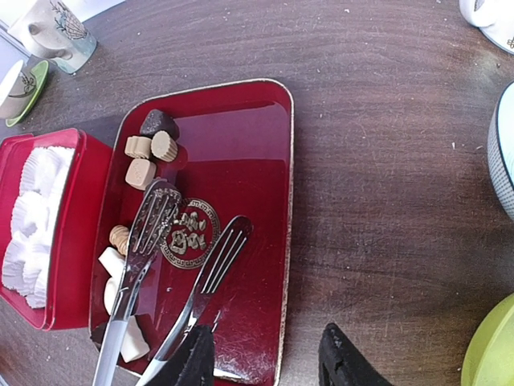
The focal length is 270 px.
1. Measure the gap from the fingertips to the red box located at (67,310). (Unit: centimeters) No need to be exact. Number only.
18
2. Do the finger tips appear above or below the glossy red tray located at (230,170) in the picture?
Below.
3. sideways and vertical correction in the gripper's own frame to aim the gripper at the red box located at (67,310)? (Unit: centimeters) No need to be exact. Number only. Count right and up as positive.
[-16, -7]
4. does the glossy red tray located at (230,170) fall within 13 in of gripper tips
Yep.
